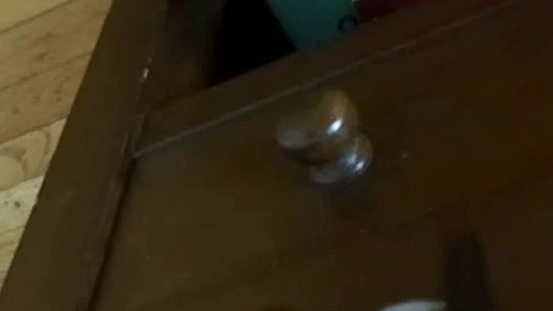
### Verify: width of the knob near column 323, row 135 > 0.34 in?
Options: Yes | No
Yes

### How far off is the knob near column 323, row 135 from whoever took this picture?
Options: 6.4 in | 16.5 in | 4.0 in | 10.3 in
10.3 in

